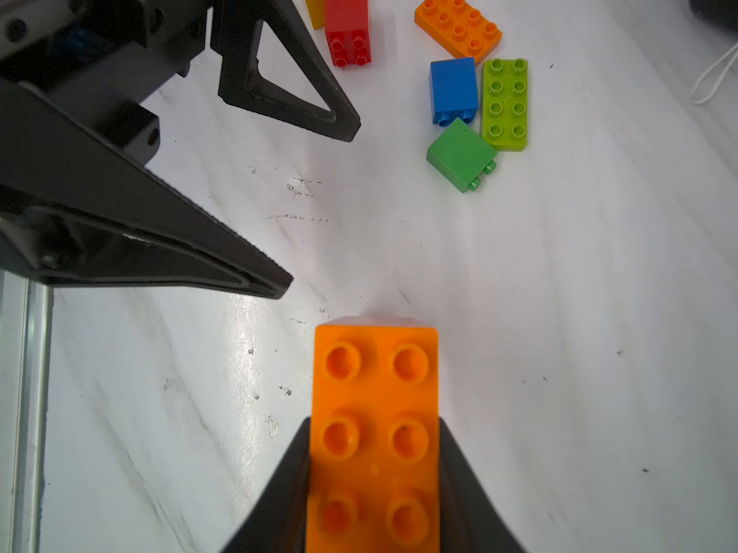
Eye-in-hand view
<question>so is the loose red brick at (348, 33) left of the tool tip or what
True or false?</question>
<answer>True</answer>
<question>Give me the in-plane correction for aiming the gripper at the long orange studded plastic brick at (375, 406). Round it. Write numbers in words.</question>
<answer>Right: zero centimetres, then up: three centimetres</answer>
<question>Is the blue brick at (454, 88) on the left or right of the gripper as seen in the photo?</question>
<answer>Right</answer>
